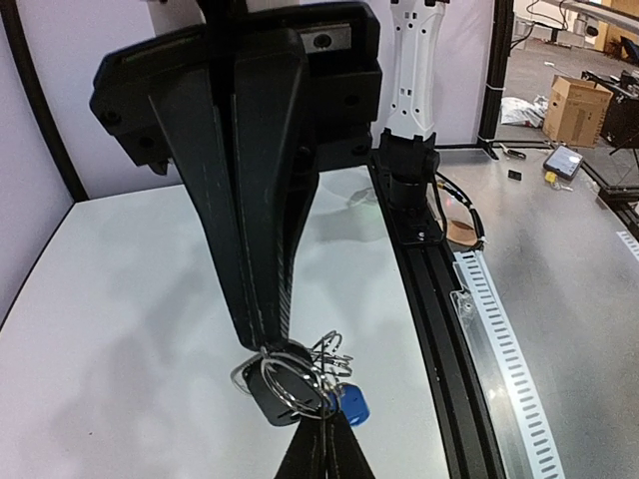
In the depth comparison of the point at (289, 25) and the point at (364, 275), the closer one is the point at (289, 25).
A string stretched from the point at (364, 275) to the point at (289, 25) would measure 16 inches.
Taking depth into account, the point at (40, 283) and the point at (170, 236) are 11 inches apart.
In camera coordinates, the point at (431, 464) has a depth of 11 inches.
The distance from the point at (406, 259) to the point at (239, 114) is 17 inches.
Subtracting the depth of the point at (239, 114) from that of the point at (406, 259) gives 16 inches.
